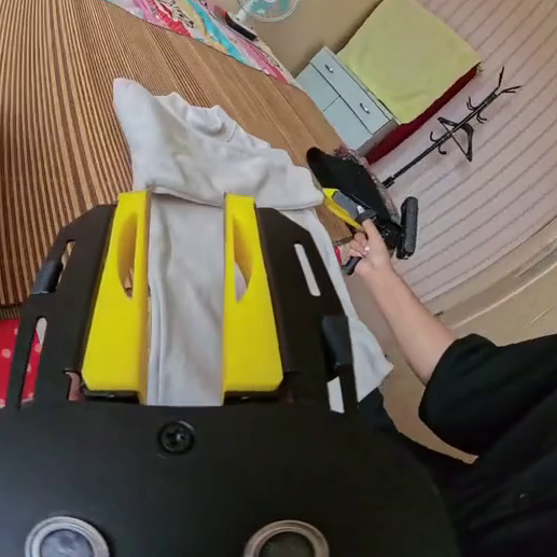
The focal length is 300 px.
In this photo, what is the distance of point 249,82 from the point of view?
3.211ft

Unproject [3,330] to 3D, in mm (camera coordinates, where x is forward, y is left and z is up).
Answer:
(196, 233, -63)

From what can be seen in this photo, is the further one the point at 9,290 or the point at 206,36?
the point at 206,36

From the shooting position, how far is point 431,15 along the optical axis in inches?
70.39

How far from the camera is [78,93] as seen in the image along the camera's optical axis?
346 millimetres

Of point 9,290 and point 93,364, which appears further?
point 9,290

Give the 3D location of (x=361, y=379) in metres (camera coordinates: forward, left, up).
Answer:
(0.558, -0.157, -0.187)

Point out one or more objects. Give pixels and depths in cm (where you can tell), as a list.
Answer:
- bed [25,105]: 26.4 cm
- white long sleeve [186,158]

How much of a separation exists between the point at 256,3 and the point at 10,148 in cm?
173.0

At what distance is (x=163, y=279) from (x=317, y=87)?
2533mm

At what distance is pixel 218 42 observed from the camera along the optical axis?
3.312 ft

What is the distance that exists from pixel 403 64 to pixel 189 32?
6.549 ft

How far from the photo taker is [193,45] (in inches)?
31.37

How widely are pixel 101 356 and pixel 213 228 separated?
1.336 ft

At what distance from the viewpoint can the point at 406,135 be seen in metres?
2.405

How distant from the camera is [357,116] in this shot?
2196 mm

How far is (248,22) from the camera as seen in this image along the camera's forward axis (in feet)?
4.601

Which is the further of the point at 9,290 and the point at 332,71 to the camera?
the point at 332,71
